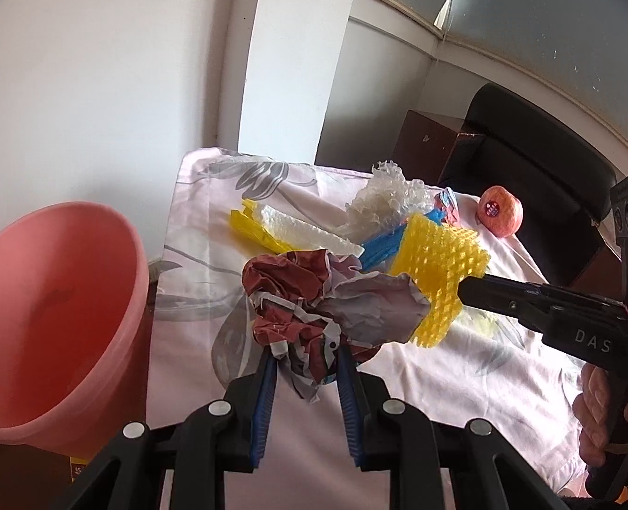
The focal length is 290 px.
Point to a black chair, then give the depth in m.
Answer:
(535, 161), 0.909 m

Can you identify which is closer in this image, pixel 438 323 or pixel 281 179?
pixel 438 323

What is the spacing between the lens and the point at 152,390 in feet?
0.446

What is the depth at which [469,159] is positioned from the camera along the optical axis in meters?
0.990

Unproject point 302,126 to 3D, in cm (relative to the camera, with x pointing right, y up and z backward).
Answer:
(-2.9, 34.1, -71.2)

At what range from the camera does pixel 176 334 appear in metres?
0.170

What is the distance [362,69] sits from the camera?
40.52 inches

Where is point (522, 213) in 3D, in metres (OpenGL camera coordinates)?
(0.338, 0.077, -0.378)

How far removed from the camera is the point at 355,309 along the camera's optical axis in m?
0.126

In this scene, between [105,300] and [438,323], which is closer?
[438,323]

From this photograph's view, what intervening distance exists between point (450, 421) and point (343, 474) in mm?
91

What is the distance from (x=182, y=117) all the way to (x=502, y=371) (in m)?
0.735

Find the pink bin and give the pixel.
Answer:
(43, 320)

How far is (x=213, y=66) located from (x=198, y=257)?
55.3cm

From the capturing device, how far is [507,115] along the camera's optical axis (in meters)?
0.956

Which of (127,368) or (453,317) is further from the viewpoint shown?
(453,317)

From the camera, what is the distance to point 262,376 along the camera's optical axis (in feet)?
0.304

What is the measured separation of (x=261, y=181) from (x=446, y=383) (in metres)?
0.290

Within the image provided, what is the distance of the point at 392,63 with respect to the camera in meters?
1.115
